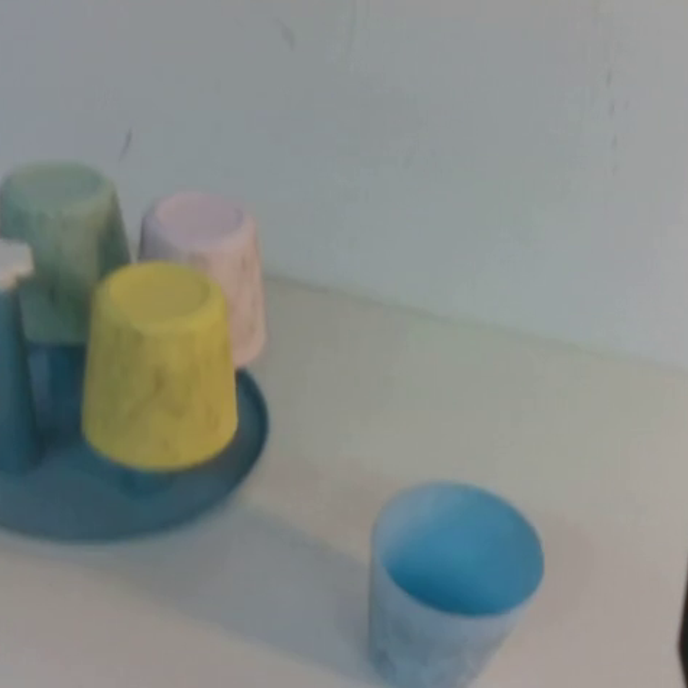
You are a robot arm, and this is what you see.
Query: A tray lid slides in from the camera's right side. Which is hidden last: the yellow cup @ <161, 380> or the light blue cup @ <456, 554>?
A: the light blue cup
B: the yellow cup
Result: B
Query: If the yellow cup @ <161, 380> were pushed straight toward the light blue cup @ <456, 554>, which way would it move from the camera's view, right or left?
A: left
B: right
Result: B
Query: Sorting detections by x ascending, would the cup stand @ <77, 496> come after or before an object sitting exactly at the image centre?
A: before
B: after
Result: A
